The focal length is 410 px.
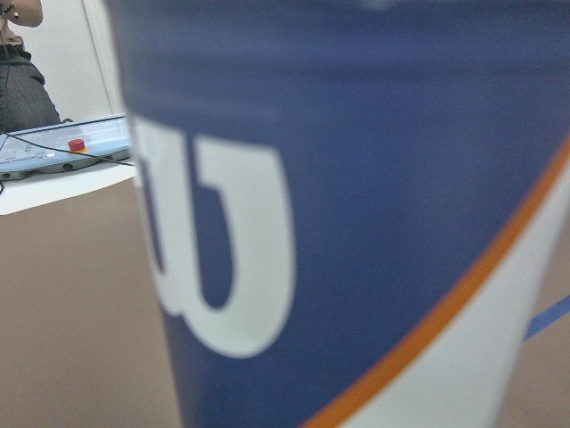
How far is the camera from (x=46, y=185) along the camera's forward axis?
742 millimetres

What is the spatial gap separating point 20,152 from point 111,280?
0.612m

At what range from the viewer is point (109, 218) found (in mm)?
442

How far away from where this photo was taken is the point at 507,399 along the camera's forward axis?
24.2cm

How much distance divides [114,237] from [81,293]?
3.19 inches

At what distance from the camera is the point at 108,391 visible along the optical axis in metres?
0.261

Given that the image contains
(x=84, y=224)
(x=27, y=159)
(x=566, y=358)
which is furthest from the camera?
(x=27, y=159)

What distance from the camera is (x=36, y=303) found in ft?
1.099

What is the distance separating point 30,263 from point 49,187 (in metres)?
0.407

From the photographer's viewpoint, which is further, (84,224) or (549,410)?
(84,224)

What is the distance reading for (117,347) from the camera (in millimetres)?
292

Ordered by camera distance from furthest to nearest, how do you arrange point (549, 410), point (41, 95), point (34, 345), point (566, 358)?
point (41, 95) > point (34, 345) > point (566, 358) > point (549, 410)

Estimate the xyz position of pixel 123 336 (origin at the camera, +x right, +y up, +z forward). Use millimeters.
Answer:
(-117, -88, 300)

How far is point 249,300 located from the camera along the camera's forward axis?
0.169 m

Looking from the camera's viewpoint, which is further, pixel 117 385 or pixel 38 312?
pixel 38 312

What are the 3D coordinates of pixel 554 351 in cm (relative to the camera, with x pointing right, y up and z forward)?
(17.6, -8.9, 26.8)

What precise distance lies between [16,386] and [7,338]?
5.2cm

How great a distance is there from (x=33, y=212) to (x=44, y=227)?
1.68 inches

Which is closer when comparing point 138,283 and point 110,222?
point 138,283

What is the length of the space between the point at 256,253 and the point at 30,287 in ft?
0.927

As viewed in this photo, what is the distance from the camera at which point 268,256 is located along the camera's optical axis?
0.163 metres

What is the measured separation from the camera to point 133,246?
396 millimetres

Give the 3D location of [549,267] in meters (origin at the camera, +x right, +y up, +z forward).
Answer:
(0.217, -0.043, 0.337)
